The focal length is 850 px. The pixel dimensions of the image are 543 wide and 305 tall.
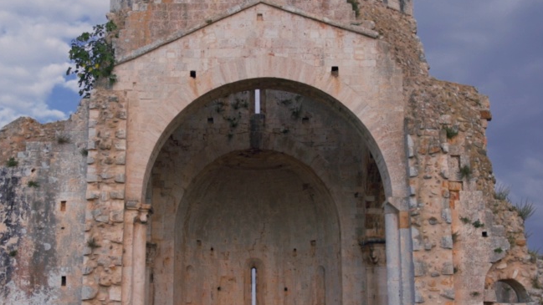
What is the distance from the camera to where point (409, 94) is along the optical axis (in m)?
20.5

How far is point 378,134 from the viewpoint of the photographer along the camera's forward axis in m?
20.4

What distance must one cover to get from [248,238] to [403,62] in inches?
298

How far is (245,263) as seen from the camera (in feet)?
88.0

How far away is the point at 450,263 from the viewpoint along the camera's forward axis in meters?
19.2

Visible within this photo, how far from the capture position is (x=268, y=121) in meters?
25.3

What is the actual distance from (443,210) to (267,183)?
842 centimetres

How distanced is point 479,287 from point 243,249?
945 centimetres

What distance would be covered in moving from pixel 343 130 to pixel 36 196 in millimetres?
9735

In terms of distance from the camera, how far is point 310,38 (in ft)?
68.3

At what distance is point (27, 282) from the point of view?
1915 centimetres

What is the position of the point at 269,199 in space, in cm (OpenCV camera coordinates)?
(-6, 150, 2707)

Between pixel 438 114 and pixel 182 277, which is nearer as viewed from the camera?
pixel 438 114

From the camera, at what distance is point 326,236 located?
2602cm

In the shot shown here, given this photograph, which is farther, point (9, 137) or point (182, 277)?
point (182, 277)

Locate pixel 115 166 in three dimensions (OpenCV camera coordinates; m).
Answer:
(-3.65, 0.33, 19.69)

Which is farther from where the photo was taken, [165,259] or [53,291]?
[165,259]

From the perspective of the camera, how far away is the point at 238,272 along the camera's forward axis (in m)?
26.8

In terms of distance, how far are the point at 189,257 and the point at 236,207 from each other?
2283 millimetres

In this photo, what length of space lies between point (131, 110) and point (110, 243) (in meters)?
3.30

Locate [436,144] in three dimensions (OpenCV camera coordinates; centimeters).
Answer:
(383, -19, 1991)
